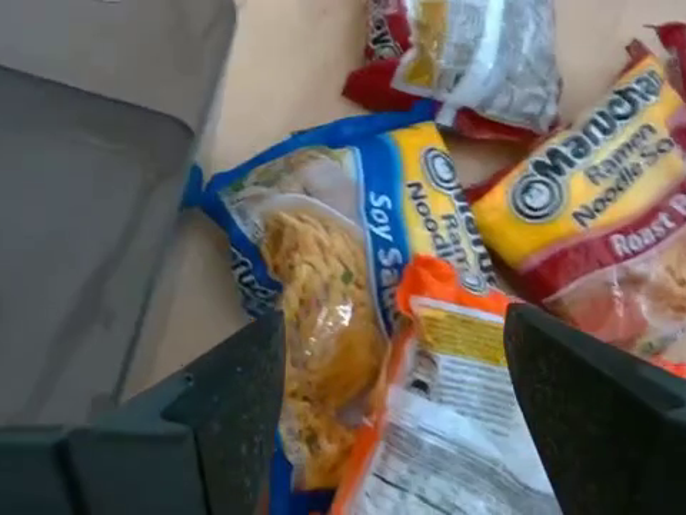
[request] Give me the depth of the blue-and-white soy sauce packet at 330,272. Answer in inches.
[reply] It's about 6.1 inches away.
[request] Find the distance between the surface at 282,437 and the camera. Answer in inches.
[reply] About 6.1 inches from the camera.
[request] I'm wondering how far the surface at 346,468 is from the blue-and-white soy sauce packet at 330,272. Answer in inches.
[reply] ~2.6 inches
[request] In this picture, how far from the camera is the surface at 85,358 (inches)?
[reply] It's 6.6 inches away.
[request] Can you tell if the surface at 346,468 is closer to the camera than the surface at 609,93? Yes or no?
[reply] Yes.
[request] Which of the surface at 303,160 and the surface at 252,62 is the camera farther from?
[reply] I'd go with the surface at 252,62.
[request] How far does the surface at 433,351 lie from the point of view of this shot (inches)?
[reply] Close to 6.1 inches.
